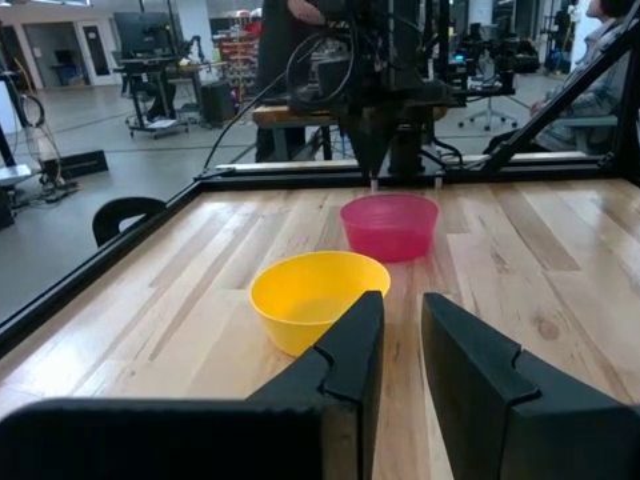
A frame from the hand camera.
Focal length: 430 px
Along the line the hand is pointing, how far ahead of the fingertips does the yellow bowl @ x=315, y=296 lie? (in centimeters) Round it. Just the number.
28
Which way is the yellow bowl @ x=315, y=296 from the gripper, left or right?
left
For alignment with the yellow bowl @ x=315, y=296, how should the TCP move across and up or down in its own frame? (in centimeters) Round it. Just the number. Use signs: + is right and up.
[-6, -13]
